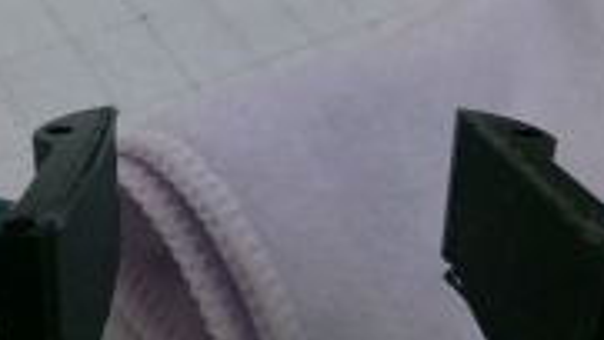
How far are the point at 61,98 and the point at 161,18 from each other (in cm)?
3.8

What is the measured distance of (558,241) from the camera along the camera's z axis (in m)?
0.080

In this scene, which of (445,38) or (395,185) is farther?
(445,38)

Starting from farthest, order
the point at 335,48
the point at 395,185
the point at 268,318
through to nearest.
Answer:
the point at 335,48, the point at 395,185, the point at 268,318

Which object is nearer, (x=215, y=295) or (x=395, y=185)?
(x=215, y=295)

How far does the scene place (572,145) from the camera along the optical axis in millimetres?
204

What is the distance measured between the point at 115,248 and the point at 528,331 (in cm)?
5.0

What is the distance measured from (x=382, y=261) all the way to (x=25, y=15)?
0.098 metres

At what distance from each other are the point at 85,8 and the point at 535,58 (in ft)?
0.429

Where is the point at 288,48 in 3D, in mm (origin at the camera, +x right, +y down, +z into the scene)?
(-4, -31, 186)

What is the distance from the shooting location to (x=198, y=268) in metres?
0.098

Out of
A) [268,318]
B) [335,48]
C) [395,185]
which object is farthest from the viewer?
[335,48]

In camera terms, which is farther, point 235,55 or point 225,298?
point 235,55

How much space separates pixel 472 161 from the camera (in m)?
0.101

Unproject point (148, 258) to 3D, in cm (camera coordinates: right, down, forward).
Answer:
(-2.3, 1.3, 10.8)

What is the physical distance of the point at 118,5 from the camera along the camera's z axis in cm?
17.4

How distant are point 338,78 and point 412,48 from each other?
0.100ft

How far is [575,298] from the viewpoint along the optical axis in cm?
7.7

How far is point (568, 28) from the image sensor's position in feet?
0.774

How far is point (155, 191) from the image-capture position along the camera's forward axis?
0.104 m

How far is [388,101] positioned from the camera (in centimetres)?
18.3

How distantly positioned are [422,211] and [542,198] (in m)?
0.081

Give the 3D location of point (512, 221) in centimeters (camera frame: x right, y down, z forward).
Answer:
(2.5, 0.6, 9.0)
